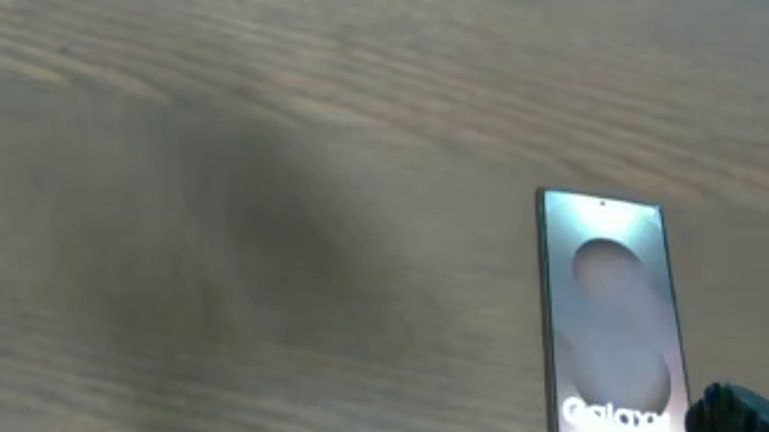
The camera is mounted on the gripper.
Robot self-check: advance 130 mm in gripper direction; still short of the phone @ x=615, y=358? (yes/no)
Yes.

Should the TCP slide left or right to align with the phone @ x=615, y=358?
That's right.

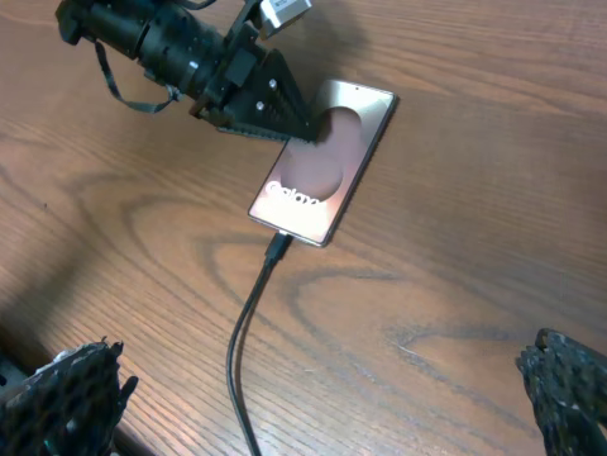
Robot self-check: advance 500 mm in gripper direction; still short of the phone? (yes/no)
No.

